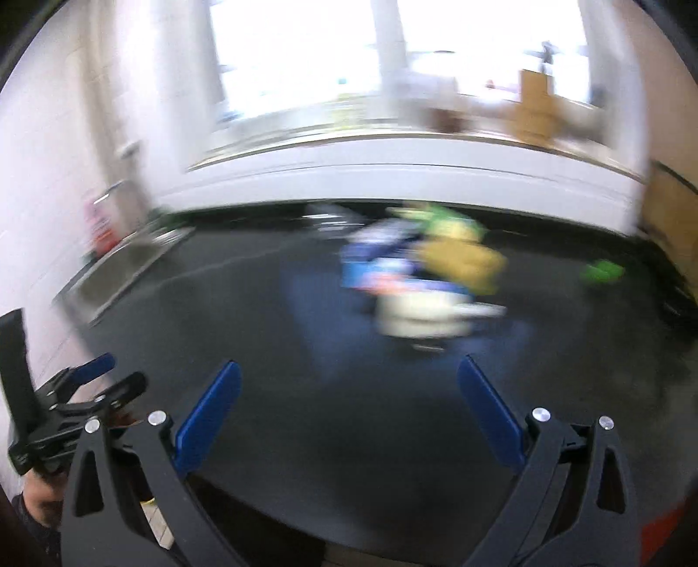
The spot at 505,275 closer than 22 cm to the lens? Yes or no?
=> no
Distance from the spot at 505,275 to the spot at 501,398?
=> 333 mm
